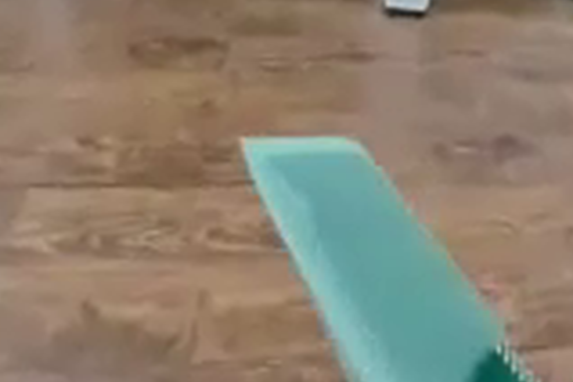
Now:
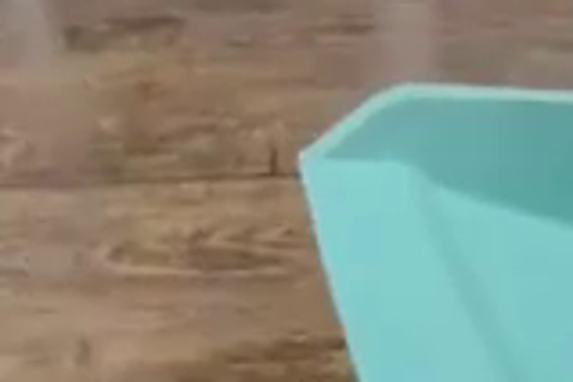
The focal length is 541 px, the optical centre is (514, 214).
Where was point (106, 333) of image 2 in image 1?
[210, 286]
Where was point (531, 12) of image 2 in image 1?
[500, 42]
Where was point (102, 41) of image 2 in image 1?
[160, 59]
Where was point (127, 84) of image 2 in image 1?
[192, 102]
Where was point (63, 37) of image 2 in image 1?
[125, 53]
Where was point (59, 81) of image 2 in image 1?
[134, 94]
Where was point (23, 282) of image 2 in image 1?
[145, 252]
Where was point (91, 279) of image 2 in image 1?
[194, 251]
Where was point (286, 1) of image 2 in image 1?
[305, 27]
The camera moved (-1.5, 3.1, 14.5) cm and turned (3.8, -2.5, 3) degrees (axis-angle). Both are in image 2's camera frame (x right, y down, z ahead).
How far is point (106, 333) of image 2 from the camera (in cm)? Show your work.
Same point in image 1: (210, 286)
Lens distortion: too large to triangulate
Estimated depth: about 19.3 cm
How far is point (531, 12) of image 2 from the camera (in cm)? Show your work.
Same point in image 1: (500, 42)
Lens distortion: too large to triangulate
Estimated depth: about 51.5 cm
